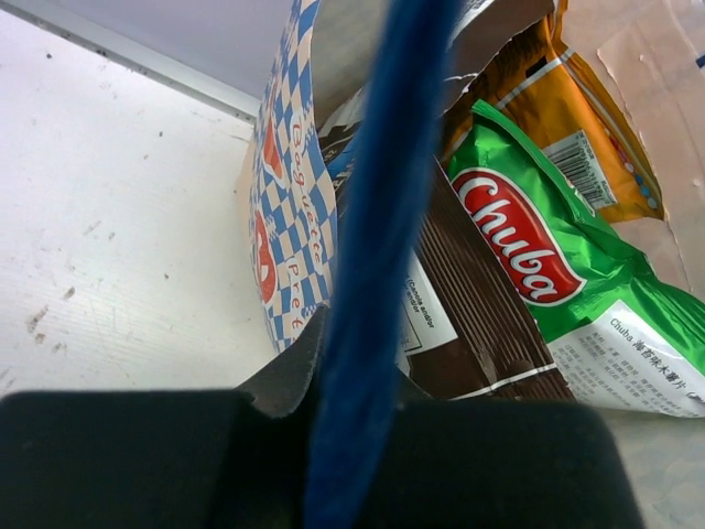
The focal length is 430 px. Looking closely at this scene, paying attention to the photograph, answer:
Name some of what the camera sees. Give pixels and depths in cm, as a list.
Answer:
- orange packet [573,120]: 20.9 cm
- brown packet [474,331]: 15.2 cm
- green packet [551,254]: 18.5 cm

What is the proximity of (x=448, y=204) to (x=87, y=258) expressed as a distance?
1.014 ft

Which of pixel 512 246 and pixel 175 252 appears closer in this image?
pixel 512 246

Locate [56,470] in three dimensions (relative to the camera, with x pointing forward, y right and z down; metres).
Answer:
(0.030, -0.021, 0.014)

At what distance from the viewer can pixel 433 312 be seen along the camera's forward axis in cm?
15.4

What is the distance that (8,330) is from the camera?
0.31 meters

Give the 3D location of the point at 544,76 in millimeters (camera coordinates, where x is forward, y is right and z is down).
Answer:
(208, 90, -93)

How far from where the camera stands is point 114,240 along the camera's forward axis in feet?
1.14

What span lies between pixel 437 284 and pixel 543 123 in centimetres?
12.0

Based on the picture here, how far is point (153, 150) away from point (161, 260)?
101mm

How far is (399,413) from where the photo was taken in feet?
0.11

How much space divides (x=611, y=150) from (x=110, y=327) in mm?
357

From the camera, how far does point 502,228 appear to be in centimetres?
18.9

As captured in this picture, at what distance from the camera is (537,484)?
2.9cm

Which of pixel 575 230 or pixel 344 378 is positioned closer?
pixel 344 378

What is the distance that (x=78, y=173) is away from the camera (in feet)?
1.16

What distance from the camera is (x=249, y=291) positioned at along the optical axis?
37.3 centimetres

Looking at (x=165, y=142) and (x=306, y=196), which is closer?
(x=306, y=196)
